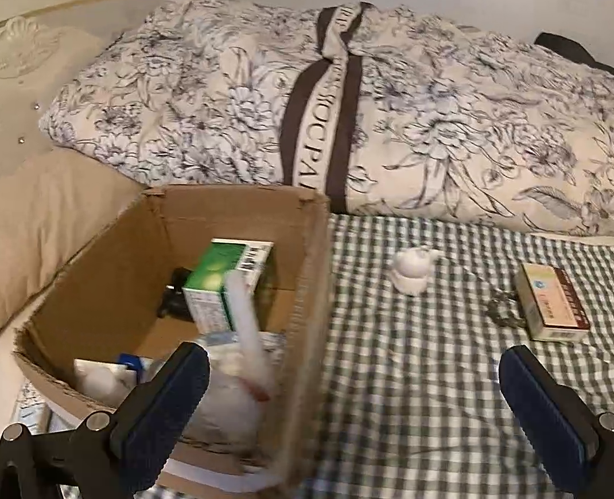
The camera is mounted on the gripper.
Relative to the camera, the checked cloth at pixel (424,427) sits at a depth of 27.4 cm.
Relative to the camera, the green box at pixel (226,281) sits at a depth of 33.1 cm.
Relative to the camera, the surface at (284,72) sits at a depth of 55.7 cm.
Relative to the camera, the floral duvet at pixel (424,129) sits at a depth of 51.7 cm.
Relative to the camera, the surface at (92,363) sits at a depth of 24.4 cm.
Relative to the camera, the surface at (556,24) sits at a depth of 78.1 cm.
